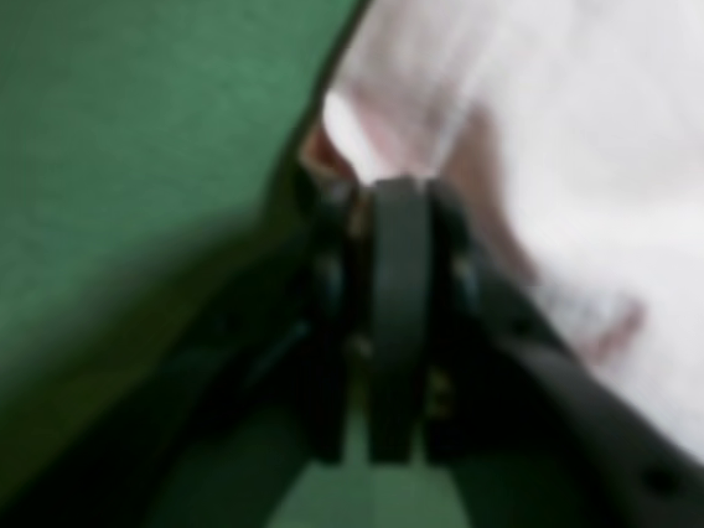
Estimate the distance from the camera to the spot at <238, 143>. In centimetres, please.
12.8cm
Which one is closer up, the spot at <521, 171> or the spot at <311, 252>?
The spot at <311, 252>
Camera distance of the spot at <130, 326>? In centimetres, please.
13.1cm
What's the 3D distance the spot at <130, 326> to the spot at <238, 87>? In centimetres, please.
5.0cm
